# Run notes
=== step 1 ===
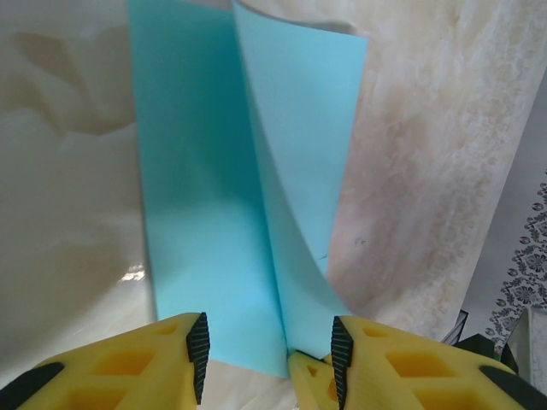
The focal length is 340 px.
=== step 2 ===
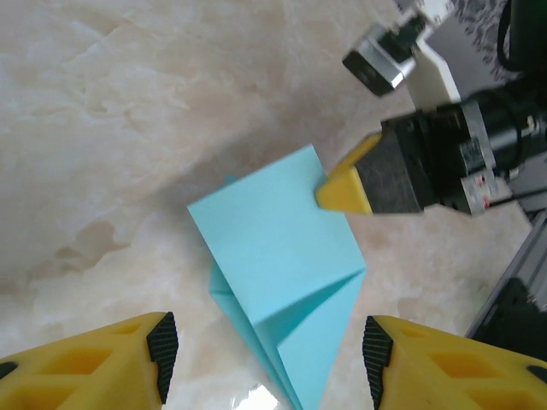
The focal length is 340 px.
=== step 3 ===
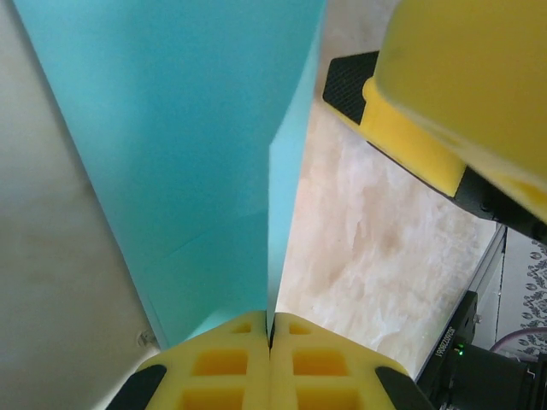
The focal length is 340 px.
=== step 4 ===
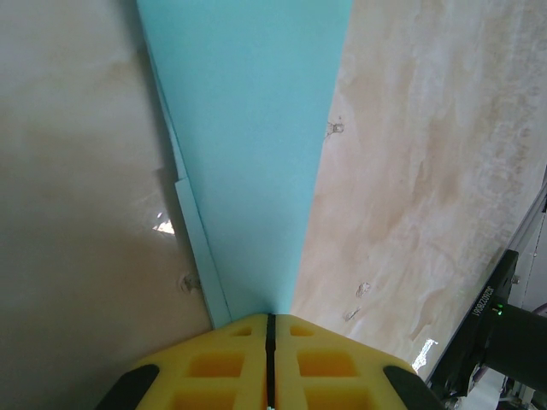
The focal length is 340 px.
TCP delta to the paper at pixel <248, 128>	5 millimetres left, 56 millimetres up, 1 millimetre back
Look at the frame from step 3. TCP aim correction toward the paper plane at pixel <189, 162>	22 millimetres left, 44 millimetres up
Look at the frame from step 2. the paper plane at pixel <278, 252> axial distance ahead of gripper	134 millimetres
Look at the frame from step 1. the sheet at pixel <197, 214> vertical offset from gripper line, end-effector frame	20 millimetres up
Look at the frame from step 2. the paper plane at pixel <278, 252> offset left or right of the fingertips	6 millimetres right
